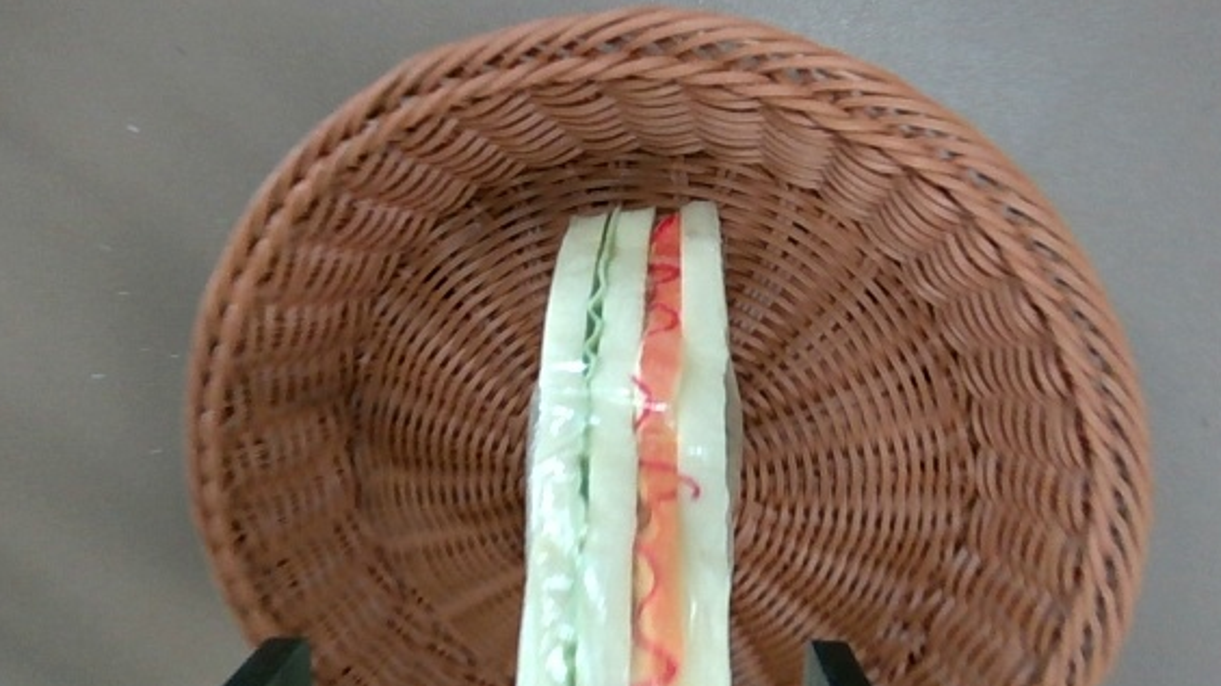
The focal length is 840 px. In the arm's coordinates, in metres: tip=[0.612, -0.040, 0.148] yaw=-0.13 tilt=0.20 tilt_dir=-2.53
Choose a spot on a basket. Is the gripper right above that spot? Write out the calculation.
Basket: pixel (319, 286)
Spot straight below the gripper: (598, 557)
Gap right in the picture ≈ -0.101 m
Gap up in the picture ≈ 0.050 m
Picture right, in the arm's axes = (cos(yaw), sin(yaw)) = (cos(-0.13), sin(-0.13)) = (0.992, -0.130)
Picture up, in the arm's axes = (-sin(yaw), cos(yaw)) = (0.130, 0.992)
Move = gap right × picture right + gap up × picture up = -0.101 × (0.992, -0.130) + 0.050 × (0.130, 0.992) = (-0.094, 0.063) m
New position = tip + move = (0.612, -0.040) + (-0.094, 0.063) = (0.518, 0.023) m
Length of the move = √((-0.094)² + 0.063²) = 0.113 m
Lined up (within 0.02 m)? 0.113 ≥ 0.02, so no
